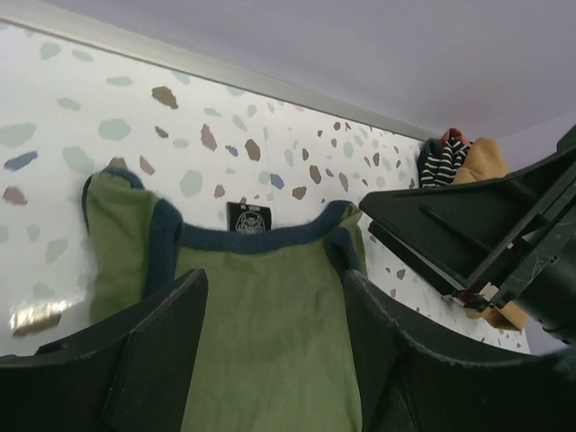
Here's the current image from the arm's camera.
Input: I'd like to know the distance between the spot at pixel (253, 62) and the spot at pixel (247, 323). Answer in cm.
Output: They're about 22.8 centimeters apart.
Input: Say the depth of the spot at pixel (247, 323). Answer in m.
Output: Estimated at 0.247 meters.
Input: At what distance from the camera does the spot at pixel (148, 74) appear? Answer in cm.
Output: Around 24.3 centimeters.
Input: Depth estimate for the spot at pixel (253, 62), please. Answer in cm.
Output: Roughly 31.9 centimeters from the viewpoint.
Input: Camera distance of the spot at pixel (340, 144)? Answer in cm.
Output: Its depth is about 37.1 centimeters.
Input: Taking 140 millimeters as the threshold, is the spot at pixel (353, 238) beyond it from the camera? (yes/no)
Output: yes
